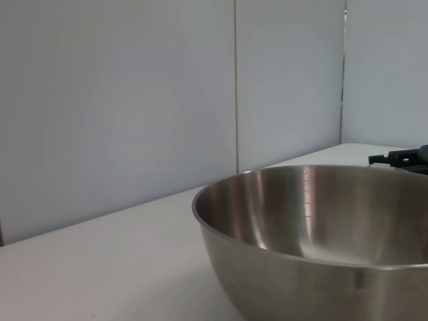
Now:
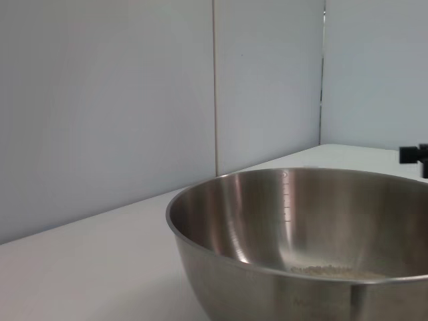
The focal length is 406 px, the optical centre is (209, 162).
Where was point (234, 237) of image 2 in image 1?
[257, 231]
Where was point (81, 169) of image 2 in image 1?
[110, 166]
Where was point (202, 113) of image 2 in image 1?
[224, 112]
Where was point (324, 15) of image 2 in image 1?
[345, 14]
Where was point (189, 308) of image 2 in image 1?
[213, 296]
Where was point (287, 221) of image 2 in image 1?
[308, 216]
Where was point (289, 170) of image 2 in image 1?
[309, 167]
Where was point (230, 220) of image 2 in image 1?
[252, 214]
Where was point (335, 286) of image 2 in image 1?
[352, 272]
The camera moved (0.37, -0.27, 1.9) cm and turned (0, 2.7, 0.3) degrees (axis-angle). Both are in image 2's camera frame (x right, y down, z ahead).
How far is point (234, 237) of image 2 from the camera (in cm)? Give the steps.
Match in image 1: (257, 231)
Lens distortion: small
Without the rotation = (257, 231) rotated by (0, -2.7, -0.3) degrees = (238, 230)
Parallax in y = 230 - 237 = -7 px, too small to triangulate
Depth by eye ≈ 35.8 cm
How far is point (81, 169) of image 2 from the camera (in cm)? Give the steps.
Match in image 1: (110, 166)
Lens distortion: small
Without the rotation = (110, 166) rotated by (0, -2.7, -0.3) degrees = (90, 167)
Parallax in x = 90 - 81 = 9 px, too small to triangulate
Depth by eye ≈ 52.5 cm
